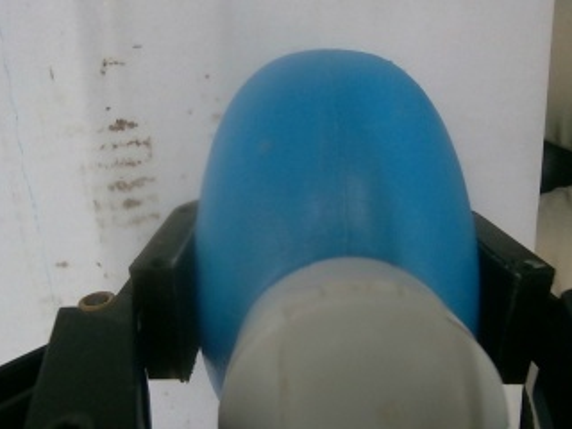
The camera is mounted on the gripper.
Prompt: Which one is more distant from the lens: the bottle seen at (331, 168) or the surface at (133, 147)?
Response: the surface at (133, 147)

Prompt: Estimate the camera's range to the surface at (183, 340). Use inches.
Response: 3.0 inches

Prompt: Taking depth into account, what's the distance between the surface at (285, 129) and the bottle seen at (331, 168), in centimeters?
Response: 1.4 centimeters

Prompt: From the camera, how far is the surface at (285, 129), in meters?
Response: 0.081 meters

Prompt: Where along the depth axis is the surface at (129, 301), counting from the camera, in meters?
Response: 0.072 meters

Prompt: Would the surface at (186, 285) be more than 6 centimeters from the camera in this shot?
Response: yes

